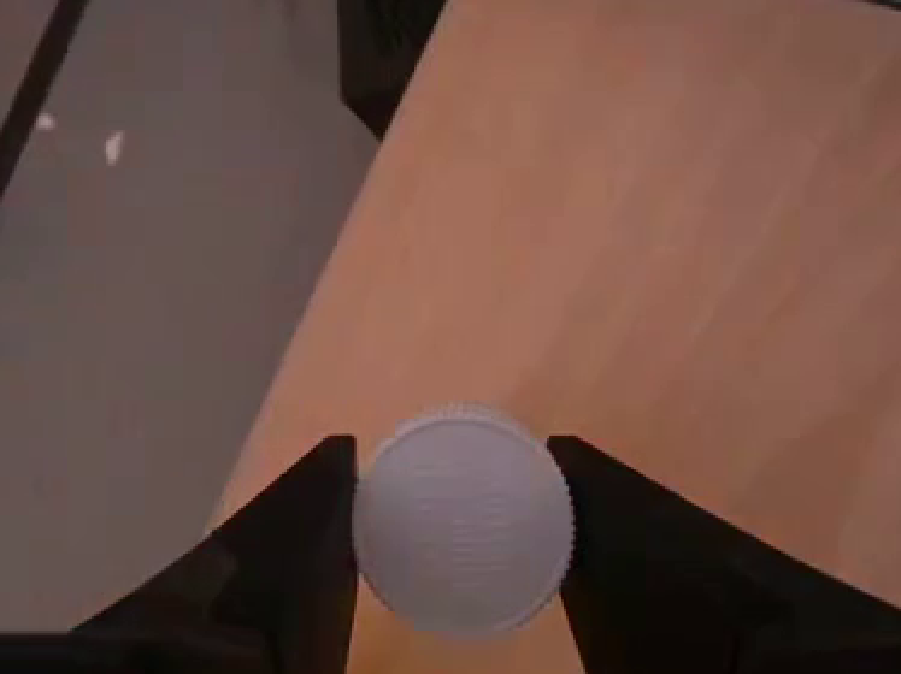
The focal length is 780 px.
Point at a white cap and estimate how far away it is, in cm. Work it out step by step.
Pixel: (463, 511)
Edge pixels: (463, 405), (463, 634)
Size in pixels = 634 - 405 = 229 px
True size ≈ 2.6 cm
Distance = focal length × true size / size in pixels = 780 × 2.6 / 229 = 8.9 cm
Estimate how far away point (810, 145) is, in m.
0.151
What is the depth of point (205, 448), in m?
1.354
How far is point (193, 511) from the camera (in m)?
1.349
